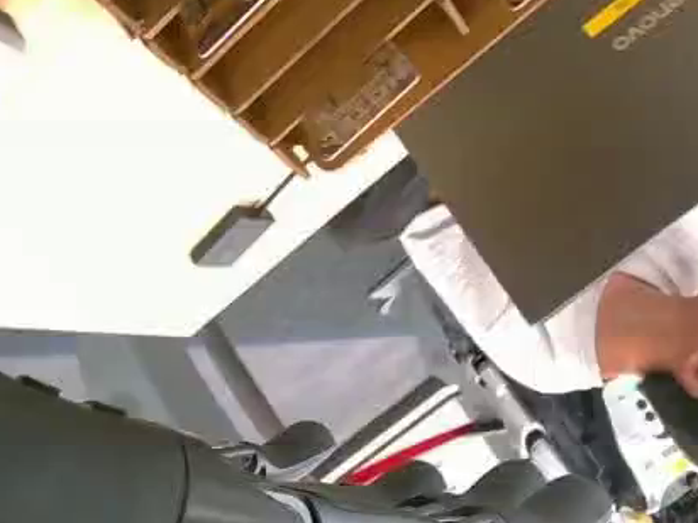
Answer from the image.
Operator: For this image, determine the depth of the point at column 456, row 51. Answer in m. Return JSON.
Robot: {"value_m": 0.346}
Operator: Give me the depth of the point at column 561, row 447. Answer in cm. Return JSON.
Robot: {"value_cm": 209.4}
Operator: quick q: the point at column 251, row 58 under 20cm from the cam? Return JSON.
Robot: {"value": false}
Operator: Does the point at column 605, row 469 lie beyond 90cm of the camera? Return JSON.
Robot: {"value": true}
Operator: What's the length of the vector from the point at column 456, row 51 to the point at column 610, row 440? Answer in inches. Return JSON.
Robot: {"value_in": 78.4}
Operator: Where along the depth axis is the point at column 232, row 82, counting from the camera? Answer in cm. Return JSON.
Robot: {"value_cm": 33.1}
